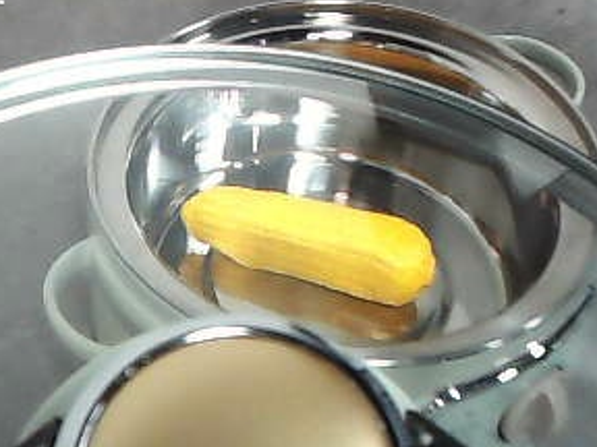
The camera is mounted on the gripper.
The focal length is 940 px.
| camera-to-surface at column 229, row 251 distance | 49.2cm |
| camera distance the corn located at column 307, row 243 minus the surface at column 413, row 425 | 35.4cm |
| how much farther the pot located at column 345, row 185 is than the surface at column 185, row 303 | 11.3cm |
